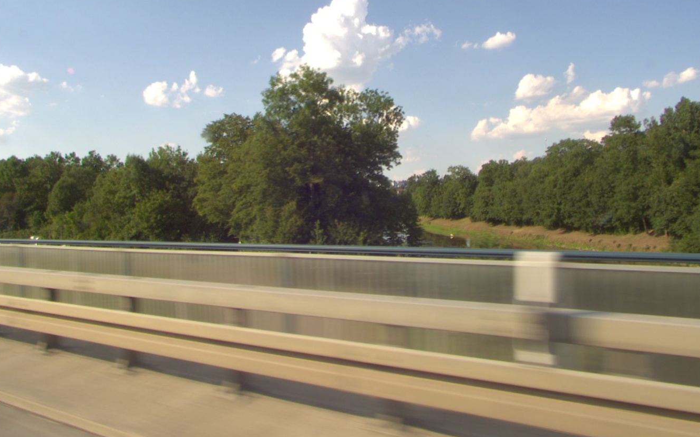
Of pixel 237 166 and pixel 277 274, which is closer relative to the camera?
pixel 277 274

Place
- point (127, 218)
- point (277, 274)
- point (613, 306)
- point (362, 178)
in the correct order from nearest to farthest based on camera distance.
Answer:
point (613, 306)
point (277, 274)
point (362, 178)
point (127, 218)

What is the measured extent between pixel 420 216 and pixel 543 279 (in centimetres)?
6318

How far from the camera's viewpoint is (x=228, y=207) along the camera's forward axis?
54355 mm

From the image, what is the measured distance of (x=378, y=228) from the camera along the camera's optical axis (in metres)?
53.1

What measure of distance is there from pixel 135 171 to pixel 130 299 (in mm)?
70790

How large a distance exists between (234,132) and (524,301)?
202ft

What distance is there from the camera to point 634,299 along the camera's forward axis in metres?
3.53

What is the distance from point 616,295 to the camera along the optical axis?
11.8 ft

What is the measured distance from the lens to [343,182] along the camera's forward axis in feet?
172

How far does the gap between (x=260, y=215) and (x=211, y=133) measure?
1720 cm

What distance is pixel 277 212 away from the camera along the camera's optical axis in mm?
45918

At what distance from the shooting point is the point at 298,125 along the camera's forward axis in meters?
47.2

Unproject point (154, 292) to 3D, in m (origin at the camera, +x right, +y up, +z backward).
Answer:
(-1.70, -0.62, -4.37)

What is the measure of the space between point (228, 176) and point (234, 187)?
3.55 metres

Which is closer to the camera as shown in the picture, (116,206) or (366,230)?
(366,230)

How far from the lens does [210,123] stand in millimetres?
59683

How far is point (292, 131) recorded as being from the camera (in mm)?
47639

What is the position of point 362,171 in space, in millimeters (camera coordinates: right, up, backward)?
(1205, 4791, -54294)

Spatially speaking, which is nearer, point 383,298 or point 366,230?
point 383,298

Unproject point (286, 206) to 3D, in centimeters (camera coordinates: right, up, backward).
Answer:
(-566, 97, -4532)

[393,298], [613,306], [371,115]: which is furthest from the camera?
[371,115]

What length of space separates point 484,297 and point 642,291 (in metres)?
1.04
